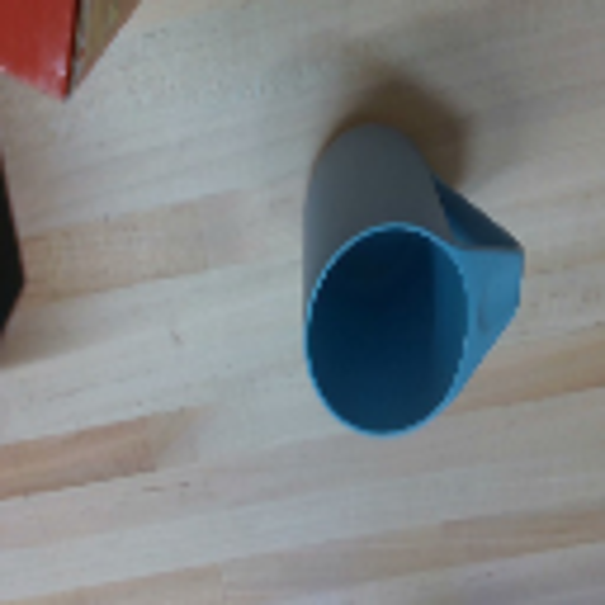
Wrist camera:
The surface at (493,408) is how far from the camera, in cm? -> 39.0 cm
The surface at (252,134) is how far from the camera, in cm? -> 32.1 cm
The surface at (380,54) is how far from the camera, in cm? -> 30.6 cm
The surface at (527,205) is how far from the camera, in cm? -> 33.9 cm
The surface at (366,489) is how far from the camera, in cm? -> 40.9 cm
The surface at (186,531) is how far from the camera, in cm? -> 42.1 cm
